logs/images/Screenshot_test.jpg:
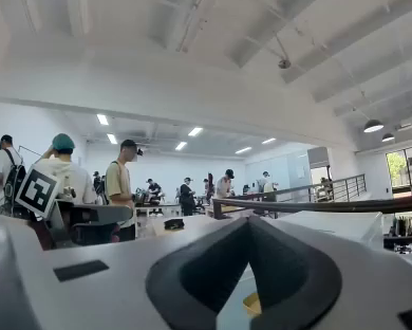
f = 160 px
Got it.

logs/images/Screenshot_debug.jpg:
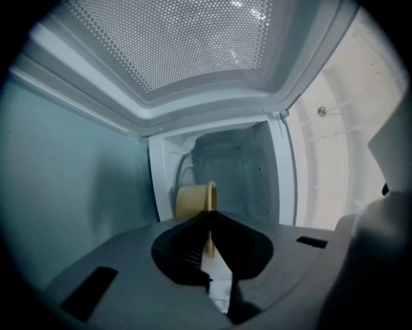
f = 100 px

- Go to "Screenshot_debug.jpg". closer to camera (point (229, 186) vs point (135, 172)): Point (135, 172)
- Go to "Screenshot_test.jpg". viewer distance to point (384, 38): 1.2 m
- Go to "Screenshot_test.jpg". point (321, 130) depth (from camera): 3.7 m
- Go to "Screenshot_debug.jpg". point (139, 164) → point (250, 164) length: 0.3 m
